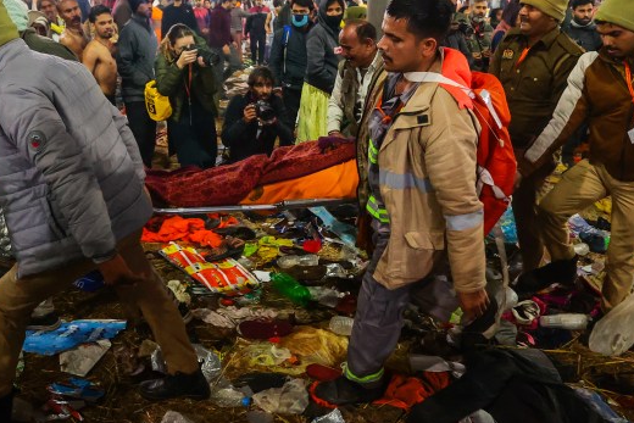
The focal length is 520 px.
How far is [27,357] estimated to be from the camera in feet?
11.3

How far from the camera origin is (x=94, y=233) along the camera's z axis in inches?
88.1

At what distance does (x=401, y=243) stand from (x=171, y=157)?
5.53m

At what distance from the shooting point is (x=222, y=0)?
41.2ft

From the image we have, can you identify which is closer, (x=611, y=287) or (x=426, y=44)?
(x=426, y=44)

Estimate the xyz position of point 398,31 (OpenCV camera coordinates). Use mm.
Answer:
(369, -842, 2414)

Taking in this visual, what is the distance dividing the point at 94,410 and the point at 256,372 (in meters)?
1.00

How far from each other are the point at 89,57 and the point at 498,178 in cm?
424

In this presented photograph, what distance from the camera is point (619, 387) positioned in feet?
11.5

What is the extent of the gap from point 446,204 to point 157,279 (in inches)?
64.5

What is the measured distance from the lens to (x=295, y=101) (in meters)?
7.27

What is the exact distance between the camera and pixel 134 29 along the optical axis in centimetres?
590

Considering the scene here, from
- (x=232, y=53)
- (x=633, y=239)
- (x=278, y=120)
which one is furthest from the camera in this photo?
(x=232, y=53)

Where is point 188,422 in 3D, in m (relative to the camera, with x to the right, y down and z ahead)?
(-0.74, 1.18, 3.05)

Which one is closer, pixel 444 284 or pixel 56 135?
pixel 56 135

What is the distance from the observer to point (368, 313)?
2.98m

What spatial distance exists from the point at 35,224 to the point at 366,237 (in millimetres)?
1910

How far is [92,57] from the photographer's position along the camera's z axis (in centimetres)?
508

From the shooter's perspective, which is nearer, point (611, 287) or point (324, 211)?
point (611, 287)

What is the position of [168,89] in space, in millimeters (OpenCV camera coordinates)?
(-1600, -1310, 5388)

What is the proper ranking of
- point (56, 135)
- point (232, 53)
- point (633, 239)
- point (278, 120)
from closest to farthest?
point (56, 135)
point (633, 239)
point (278, 120)
point (232, 53)

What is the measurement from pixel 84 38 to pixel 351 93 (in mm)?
3421

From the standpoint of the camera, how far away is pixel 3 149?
86.0 inches
